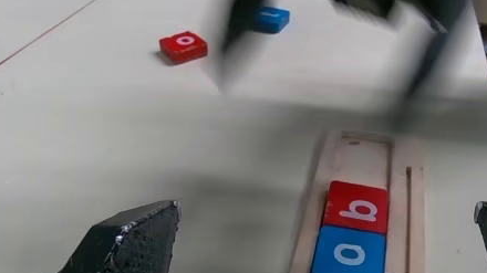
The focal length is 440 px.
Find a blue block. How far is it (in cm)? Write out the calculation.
Location: (349, 258)
Endpoints: (315, 251), (384, 264)
Span in pixels = √((384 - 315)² + (264 - 251)²) = 70 px
True span ≈ 3.2 cm
Depth = focal length × true span / span in pixels = 440 × 3.2 / 70 = 20.1 cm
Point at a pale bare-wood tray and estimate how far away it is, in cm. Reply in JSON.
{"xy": [383, 161], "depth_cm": 26.7}
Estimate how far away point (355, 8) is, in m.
0.21
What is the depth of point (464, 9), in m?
0.19
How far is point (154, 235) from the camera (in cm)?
8.7
